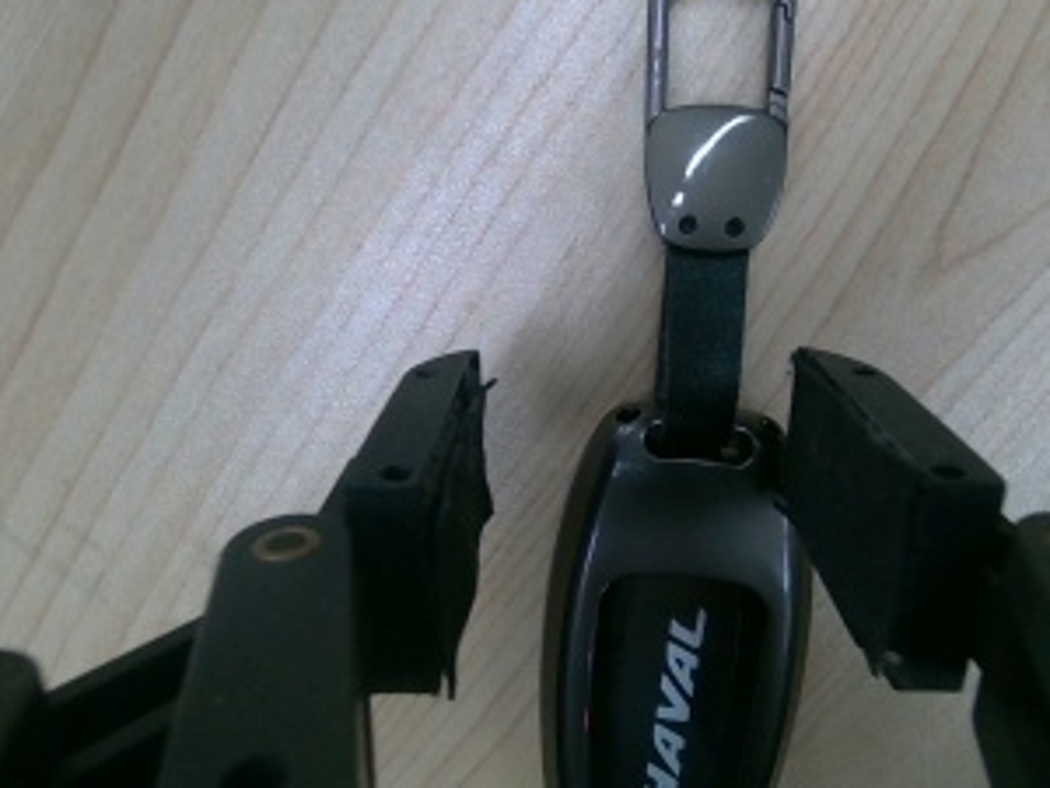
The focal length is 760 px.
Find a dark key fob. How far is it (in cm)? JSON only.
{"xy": [677, 621], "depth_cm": 11.7}
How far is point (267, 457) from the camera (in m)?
0.134
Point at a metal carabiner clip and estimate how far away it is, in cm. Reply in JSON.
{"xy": [715, 145], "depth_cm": 11.0}
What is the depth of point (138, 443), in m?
0.135
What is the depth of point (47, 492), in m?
0.139
